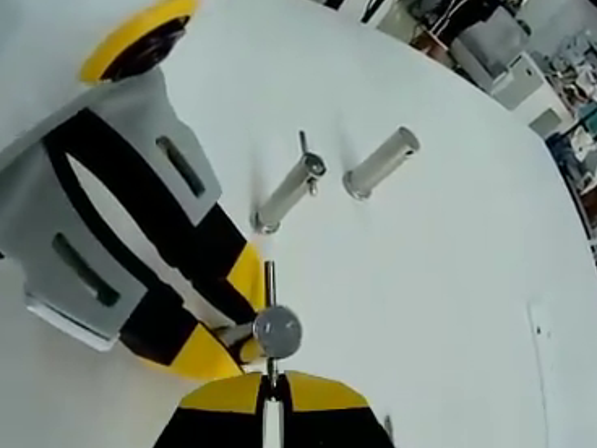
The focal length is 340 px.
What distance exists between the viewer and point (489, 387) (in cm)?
24.8

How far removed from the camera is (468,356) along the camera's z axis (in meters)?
0.25

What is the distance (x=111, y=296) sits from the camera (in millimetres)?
89

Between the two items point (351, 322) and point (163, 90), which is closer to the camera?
point (163, 90)

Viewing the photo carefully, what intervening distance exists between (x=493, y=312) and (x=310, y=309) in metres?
0.21

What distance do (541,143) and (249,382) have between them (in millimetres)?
1020

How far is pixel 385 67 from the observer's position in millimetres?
411

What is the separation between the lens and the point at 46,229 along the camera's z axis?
0.239 ft

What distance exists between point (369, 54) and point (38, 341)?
45.7cm

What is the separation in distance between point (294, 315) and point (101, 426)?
10.4cm

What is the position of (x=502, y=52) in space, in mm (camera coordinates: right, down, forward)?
(1993, -1589, 2551)

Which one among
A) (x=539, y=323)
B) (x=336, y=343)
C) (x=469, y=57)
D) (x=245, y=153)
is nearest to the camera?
(x=336, y=343)

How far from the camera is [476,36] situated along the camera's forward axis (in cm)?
245.9

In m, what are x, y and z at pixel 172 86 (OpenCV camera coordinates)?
(-0.090, -0.101, 0.225)

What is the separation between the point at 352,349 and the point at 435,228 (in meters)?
0.15

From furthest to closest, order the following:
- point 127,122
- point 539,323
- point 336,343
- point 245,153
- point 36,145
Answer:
1. point 539,323
2. point 245,153
3. point 336,343
4. point 127,122
5. point 36,145

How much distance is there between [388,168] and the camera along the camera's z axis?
23.4 cm

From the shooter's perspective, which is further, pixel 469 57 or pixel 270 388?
pixel 469 57

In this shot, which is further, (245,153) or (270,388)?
(245,153)

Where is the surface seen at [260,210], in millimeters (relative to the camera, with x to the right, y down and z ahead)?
(-22, -8, 201)

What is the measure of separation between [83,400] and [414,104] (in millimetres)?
437

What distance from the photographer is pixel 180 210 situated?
0.12 meters

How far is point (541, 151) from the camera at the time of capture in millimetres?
725
